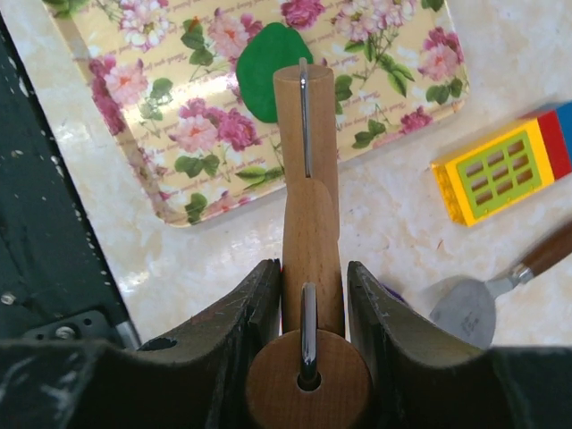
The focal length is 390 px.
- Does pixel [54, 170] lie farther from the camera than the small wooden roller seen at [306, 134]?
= yes
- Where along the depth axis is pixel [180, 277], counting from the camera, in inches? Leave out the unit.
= 14.2
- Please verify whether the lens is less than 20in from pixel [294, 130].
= yes
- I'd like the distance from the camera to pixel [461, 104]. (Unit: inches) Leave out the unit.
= 13.4
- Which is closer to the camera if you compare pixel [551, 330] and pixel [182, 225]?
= pixel [182, 225]
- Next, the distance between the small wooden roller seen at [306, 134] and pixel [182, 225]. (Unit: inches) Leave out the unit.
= 7.2
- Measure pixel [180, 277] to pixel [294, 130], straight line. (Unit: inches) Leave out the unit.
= 8.6
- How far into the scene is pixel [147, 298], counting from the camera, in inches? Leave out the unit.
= 14.2
